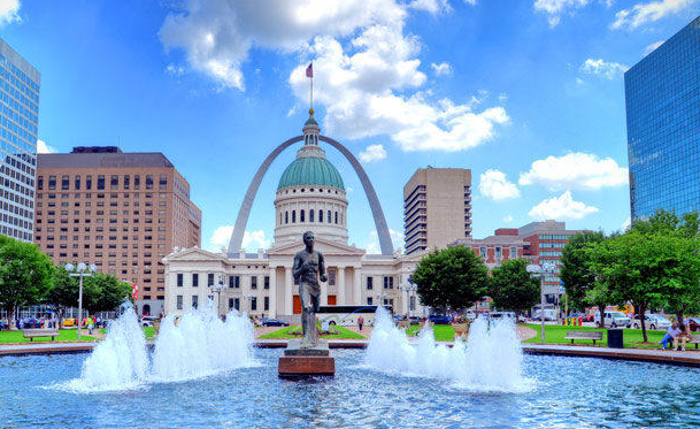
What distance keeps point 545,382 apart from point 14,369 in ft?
62.5

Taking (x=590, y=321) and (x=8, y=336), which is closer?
(x=8, y=336)

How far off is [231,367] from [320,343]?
485 centimetres

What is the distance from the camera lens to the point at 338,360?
26.6m

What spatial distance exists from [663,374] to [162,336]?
60.0 ft

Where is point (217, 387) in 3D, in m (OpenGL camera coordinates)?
(-3.88, -5.05, -16.28)

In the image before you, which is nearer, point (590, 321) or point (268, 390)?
point (268, 390)

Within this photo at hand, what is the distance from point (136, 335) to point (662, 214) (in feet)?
192

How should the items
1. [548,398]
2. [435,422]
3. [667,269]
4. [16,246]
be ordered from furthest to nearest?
[16,246] → [667,269] → [548,398] → [435,422]

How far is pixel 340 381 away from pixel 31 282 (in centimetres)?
5312

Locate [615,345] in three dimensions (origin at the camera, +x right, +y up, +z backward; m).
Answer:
(14.16, -7.09, -31.88)

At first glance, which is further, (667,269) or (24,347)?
(667,269)

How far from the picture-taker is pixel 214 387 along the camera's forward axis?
16.3m

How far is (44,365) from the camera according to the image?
73.9ft

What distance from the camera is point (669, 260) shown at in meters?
37.7

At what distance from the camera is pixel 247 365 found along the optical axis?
2321 cm

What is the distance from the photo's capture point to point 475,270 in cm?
7781

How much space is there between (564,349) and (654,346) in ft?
19.8

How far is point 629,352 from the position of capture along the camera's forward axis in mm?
27891

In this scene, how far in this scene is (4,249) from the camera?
187 ft

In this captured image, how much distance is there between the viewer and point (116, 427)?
10513 millimetres

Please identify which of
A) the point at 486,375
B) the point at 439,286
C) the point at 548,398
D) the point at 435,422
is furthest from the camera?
the point at 439,286

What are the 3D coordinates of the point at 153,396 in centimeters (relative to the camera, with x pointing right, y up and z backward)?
(-514, -475, -1438)
